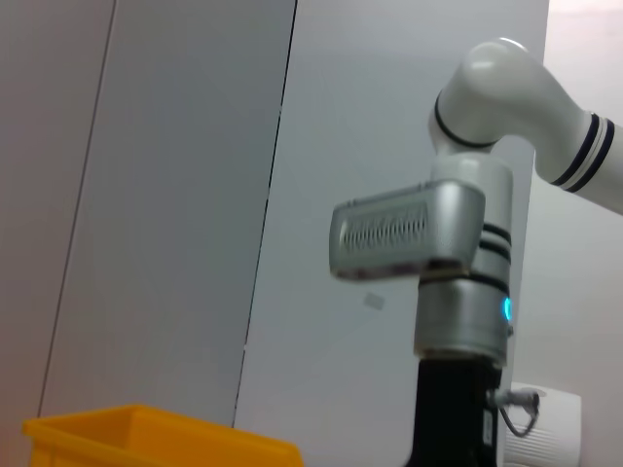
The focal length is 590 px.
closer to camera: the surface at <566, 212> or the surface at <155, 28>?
The surface at <155, 28>
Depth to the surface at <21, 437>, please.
About 55.9 centimetres
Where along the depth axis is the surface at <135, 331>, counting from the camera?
About 70.0 centimetres
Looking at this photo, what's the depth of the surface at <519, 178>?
About 87.9 centimetres
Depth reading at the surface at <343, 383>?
About 90.5 centimetres
